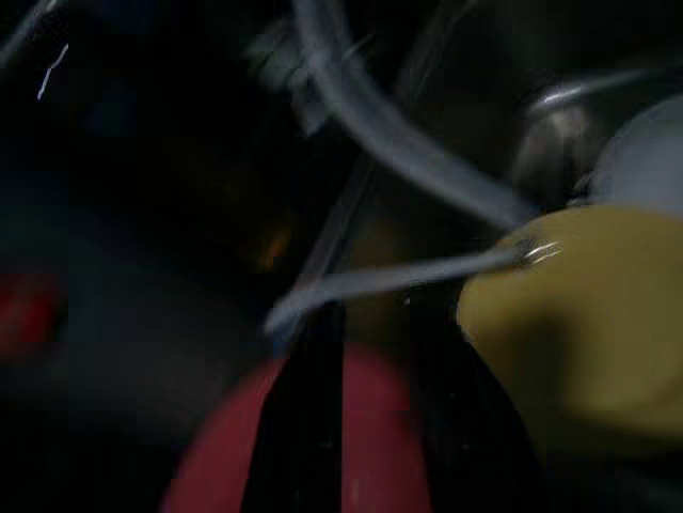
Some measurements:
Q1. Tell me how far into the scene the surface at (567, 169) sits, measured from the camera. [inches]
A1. 18.6 in

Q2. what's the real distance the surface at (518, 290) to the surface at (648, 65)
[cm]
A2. 32.1 cm

